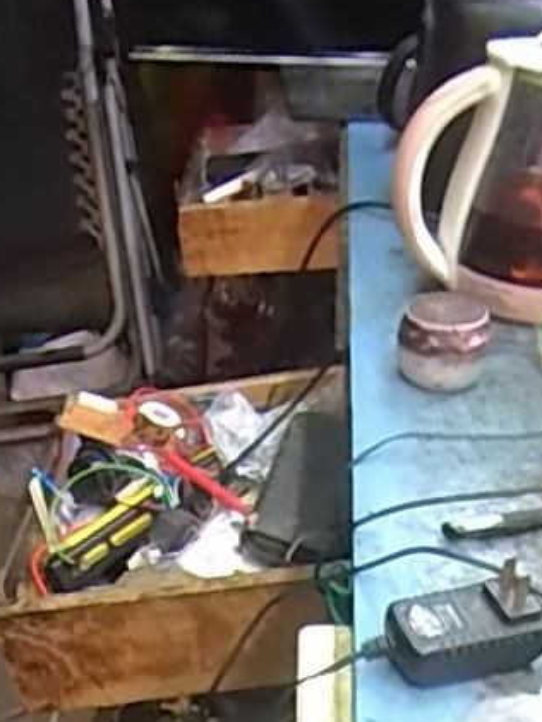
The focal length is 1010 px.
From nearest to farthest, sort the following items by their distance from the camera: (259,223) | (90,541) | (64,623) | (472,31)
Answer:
1. (64,623)
2. (90,541)
3. (472,31)
4. (259,223)

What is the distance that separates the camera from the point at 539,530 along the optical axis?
1.853 ft

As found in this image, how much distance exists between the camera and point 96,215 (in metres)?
2.003

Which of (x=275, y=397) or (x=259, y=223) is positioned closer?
(x=275, y=397)

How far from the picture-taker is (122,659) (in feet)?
2.303

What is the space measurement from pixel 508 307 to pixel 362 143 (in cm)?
51.2

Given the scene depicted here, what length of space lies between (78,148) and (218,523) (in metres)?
1.333

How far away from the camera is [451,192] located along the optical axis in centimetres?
81.6

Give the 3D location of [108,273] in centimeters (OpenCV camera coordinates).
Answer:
(-31.3, -16.7, 199.2)

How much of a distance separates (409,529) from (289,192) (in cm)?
90.5

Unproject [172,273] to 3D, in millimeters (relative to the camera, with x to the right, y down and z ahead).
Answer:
(-192, -169, 2010)

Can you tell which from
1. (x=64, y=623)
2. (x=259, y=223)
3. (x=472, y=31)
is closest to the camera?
(x=64, y=623)

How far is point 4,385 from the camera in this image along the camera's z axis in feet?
6.979

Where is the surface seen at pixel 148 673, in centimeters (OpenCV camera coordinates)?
(-8.8, 22.3, 70.9)

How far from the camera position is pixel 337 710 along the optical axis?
18.60 inches

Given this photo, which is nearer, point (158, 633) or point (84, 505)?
point (158, 633)

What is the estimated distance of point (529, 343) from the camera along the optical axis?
0.784 metres

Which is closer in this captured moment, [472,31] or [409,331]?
[409,331]

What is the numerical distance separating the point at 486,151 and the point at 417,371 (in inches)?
7.60

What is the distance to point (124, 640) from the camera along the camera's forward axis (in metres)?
0.694

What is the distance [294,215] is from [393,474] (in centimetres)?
82.9

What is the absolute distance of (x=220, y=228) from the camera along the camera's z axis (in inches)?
55.28

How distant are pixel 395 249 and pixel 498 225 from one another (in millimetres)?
148
